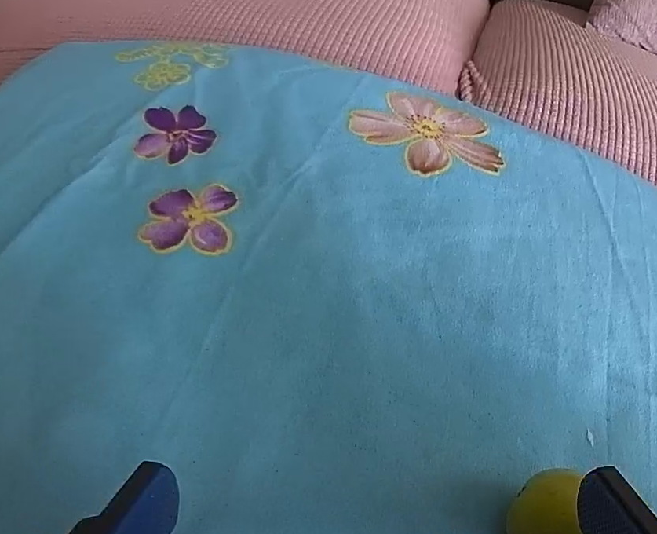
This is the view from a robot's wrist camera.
Pixel <140, 254> has a depth from the camera of 18 cm.
In this image, the depth of pixel <406, 295> is roughly 18 cm.
From the viewpoint of this photo, pixel <528, 211> is 23 cm away.
Pixel <544, 499> sits 11 cm from the camera.
